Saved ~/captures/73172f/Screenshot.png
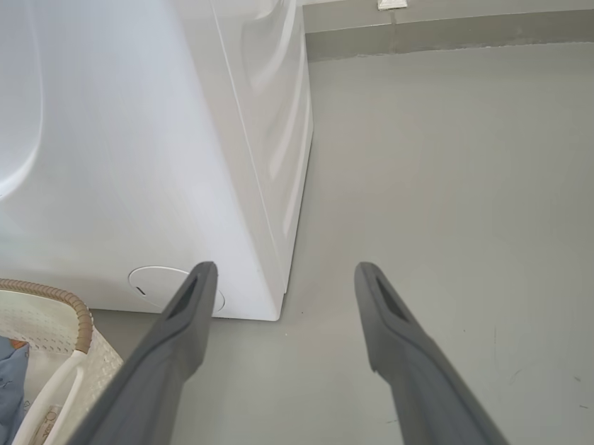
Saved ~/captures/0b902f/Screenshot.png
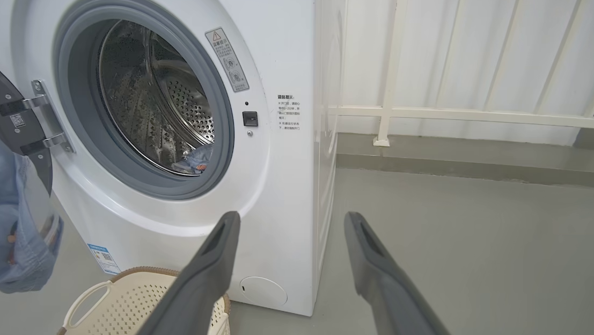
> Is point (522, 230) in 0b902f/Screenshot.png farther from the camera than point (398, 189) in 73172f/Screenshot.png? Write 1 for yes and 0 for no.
1
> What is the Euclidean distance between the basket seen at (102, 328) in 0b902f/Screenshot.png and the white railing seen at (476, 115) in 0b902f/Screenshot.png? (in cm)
133
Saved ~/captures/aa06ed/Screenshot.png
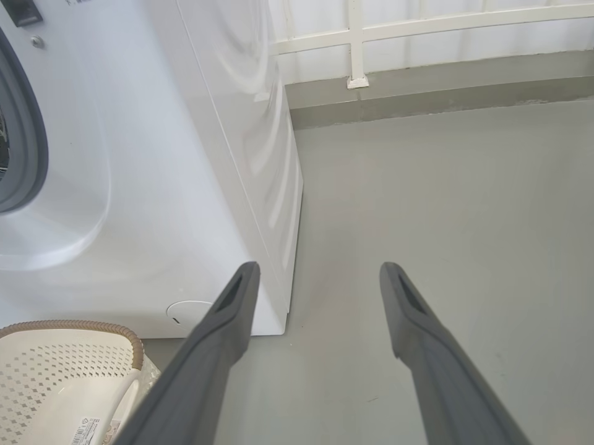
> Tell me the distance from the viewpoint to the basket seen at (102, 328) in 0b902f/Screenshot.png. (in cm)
47
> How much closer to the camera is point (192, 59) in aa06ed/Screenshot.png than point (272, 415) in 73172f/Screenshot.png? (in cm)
11
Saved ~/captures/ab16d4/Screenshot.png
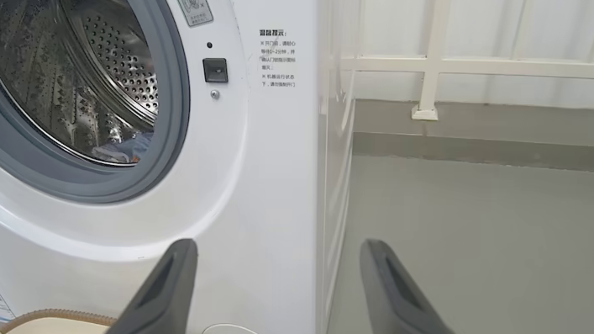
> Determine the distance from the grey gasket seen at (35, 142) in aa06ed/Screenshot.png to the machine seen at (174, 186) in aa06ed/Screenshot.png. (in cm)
13
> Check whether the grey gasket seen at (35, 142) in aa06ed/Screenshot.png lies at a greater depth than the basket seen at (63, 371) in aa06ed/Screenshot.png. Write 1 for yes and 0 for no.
0
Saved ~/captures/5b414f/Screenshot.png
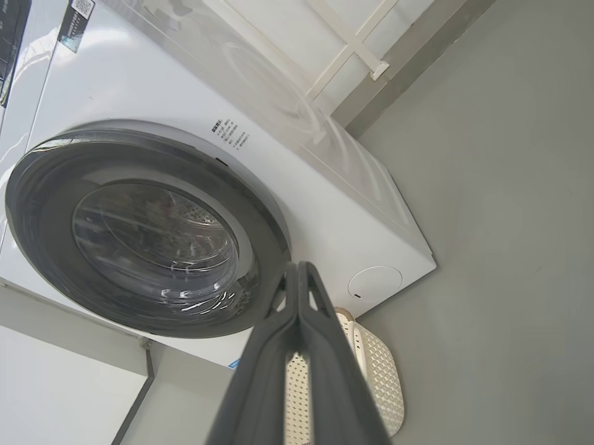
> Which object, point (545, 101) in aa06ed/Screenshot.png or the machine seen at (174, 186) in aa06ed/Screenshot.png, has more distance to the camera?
point (545, 101) in aa06ed/Screenshot.png
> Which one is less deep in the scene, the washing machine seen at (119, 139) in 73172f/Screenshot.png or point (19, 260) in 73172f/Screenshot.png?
washing machine seen at (119, 139) in 73172f/Screenshot.png
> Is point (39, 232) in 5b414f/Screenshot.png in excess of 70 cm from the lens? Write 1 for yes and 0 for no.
0
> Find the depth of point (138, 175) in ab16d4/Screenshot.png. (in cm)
43
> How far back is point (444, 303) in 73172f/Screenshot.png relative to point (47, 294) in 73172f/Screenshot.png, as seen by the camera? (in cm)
9
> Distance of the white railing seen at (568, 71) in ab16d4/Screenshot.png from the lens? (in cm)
105
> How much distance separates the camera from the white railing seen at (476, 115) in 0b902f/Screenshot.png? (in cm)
105
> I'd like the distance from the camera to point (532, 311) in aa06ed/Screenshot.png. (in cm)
42
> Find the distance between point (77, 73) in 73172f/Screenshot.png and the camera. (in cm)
18
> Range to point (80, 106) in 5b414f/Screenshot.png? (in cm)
33
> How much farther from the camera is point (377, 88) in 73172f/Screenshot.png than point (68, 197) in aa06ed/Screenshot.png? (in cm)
44
